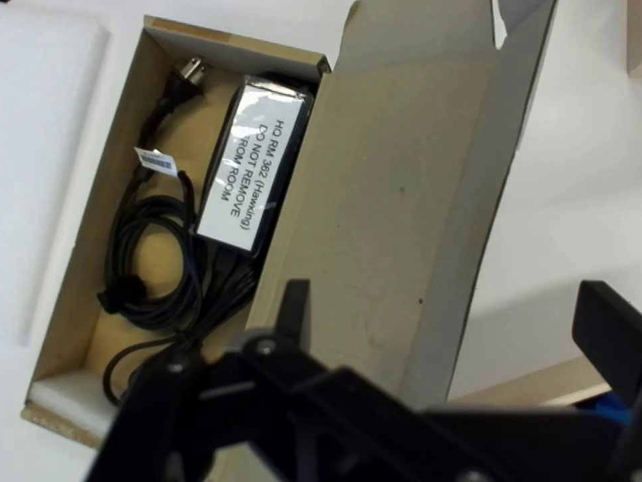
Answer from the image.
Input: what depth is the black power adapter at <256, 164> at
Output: Around 302 mm.
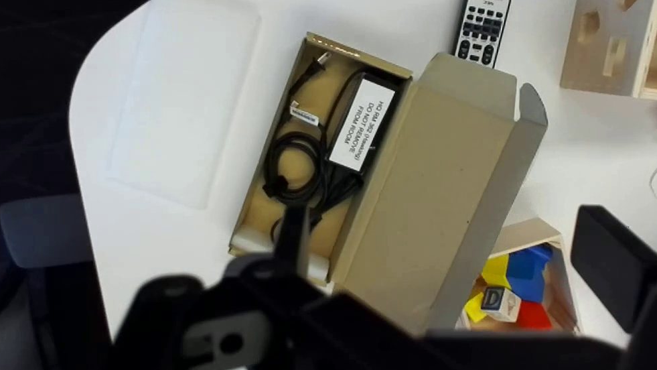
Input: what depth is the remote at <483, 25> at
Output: Around 530 mm.
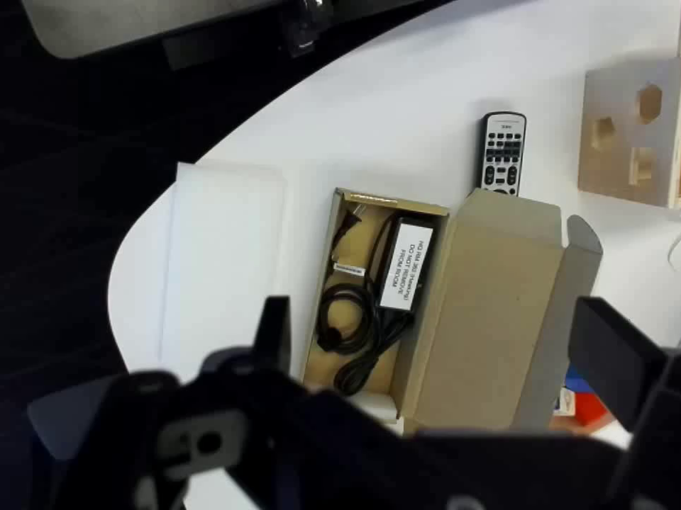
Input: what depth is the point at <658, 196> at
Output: Around 519 mm.
